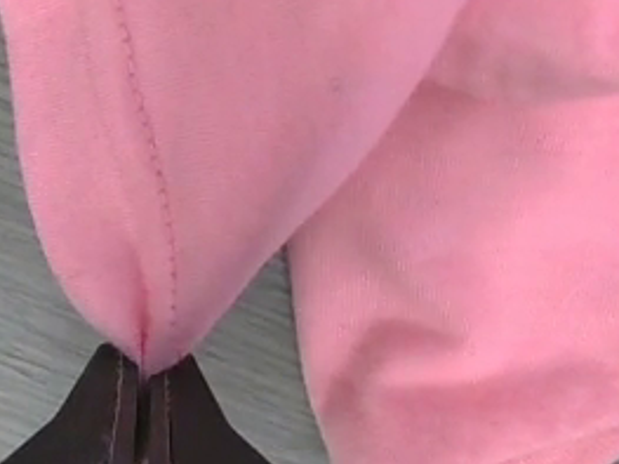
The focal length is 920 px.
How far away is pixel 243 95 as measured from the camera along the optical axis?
13.8cm

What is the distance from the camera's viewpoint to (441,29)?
13.3 cm

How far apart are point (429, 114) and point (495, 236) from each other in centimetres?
2.3

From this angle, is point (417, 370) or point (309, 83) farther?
point (417, 370)

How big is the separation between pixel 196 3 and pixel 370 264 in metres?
0.051

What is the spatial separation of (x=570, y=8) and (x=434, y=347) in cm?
5.9

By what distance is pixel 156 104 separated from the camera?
0.455 feet

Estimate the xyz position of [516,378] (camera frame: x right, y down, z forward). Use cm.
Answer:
(3.4, 2.5, 16.3)

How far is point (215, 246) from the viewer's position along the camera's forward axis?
142 mm

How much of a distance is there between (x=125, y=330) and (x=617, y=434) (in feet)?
0.290

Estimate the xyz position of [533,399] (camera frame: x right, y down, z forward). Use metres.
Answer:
(0.037, 0.029, 0.163)

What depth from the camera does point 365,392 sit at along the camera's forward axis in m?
0.163

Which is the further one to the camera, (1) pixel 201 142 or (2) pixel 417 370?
(2) pixel 417 370

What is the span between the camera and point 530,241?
0.155 m

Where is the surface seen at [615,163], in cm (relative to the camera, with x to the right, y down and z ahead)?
(4.7, -1.0, 15.2)

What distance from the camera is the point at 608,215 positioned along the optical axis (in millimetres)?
155

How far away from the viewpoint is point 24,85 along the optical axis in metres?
0.138

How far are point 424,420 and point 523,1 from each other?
72 millimetres

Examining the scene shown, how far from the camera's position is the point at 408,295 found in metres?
0.157

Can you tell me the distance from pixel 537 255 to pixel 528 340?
0.59 inches
